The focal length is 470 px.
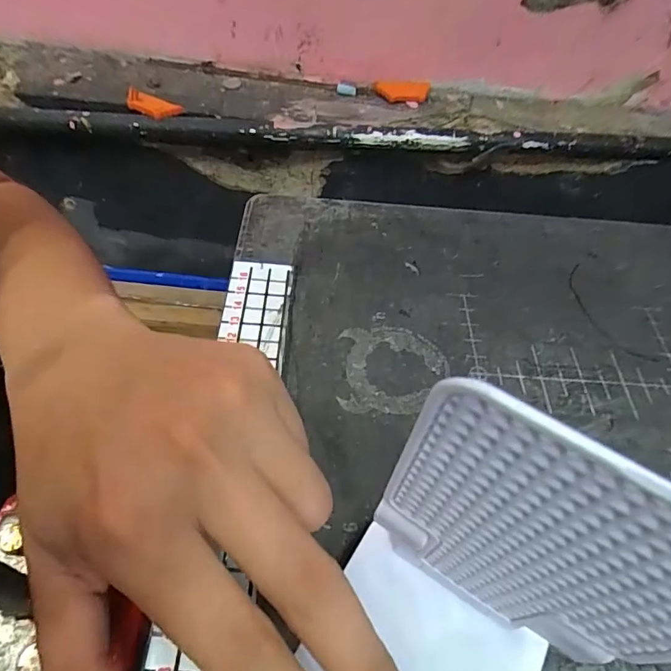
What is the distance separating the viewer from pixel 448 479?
3.84 inches

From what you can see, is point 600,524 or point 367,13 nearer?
point 600,524

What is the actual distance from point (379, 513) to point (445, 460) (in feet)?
0.165

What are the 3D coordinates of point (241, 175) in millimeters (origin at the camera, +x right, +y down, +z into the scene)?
(-126, -216, 641)

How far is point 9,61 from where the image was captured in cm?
64.8

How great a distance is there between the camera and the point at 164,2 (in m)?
0.626

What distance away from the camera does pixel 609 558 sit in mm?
83

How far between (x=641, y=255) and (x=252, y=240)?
0.751 feet

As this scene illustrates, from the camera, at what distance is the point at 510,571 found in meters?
0.111

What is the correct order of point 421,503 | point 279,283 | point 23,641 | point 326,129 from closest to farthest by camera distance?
point 421,503 < point 23,641 < point 279,283 < point 326,129

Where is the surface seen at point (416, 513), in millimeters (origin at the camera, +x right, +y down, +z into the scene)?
(20, 45, 119)

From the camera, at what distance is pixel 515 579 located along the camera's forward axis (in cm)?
11.2

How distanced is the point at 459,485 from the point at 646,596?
0.120 feet

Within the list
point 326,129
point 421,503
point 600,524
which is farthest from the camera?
point 326,129

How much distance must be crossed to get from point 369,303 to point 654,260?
0.584 feet

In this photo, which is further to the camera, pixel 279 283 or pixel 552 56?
pixel 552 56

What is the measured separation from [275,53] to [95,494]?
0.689 meters

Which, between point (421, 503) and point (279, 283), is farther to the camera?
point (279, 283)

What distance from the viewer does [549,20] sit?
1.897ft

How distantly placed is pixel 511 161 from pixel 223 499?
58.9cm

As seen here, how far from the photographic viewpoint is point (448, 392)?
7.7 cm

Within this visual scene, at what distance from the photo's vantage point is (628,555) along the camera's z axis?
0.261ft

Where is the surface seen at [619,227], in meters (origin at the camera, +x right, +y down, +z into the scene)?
(0.174, -0.066, 0.295)
